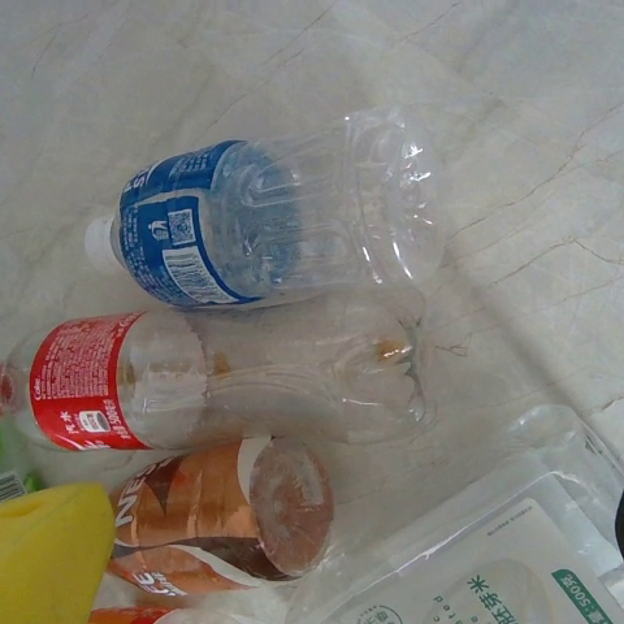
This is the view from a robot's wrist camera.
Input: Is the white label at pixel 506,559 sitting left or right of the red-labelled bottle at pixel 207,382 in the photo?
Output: Right.
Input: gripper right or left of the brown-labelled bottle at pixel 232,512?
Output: Right.
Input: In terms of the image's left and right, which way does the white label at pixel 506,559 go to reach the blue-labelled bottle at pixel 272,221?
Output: Left.
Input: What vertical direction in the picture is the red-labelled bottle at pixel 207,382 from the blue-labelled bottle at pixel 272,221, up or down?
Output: Down.
